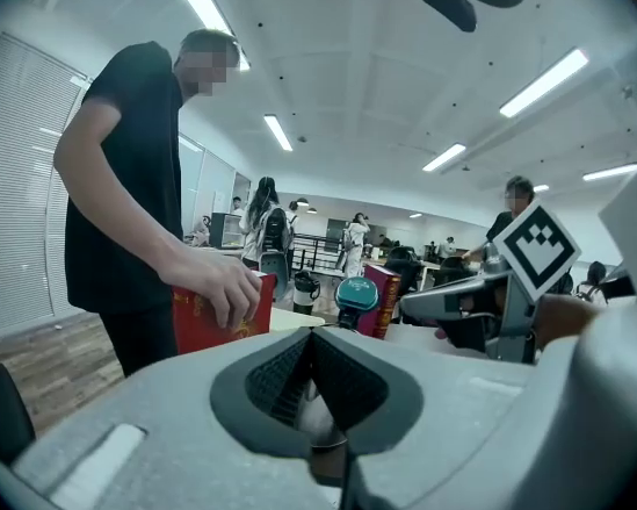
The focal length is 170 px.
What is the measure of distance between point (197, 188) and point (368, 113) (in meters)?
3.660

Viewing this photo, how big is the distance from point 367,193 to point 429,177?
1.994 m

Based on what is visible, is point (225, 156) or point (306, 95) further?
point (225, 156)

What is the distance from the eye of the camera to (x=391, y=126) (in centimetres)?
315.8

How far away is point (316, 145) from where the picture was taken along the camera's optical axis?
4448 mm

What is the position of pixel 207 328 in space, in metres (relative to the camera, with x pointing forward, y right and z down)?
(0.206, -0.149, 0.101)

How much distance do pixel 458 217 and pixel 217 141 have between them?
6567 millimetres

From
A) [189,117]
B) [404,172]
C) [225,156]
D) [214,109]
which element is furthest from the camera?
[404,172]

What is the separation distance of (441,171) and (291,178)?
14.491 feet

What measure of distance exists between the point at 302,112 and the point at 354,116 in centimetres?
115.9

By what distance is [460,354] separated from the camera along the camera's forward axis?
1.722ft

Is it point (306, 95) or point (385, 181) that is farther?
point (385, 181)

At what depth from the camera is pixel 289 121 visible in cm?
340.2

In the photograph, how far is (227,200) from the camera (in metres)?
3.572

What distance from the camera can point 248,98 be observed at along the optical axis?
2.463 m

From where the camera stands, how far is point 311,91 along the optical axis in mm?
2514

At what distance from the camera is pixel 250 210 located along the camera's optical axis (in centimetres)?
168.7

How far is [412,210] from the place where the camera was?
460.3 cm

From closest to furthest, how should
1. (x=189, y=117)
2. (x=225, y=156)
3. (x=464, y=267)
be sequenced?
1. (x=464, y=267)
2. (x=189, y=117)
3. (x=225, y=156)

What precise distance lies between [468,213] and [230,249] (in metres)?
6.272

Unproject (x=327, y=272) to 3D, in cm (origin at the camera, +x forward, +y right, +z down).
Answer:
(459.0, 24.2, 45.8)

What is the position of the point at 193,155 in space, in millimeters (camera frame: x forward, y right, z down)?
(2281, -2097, -1643)
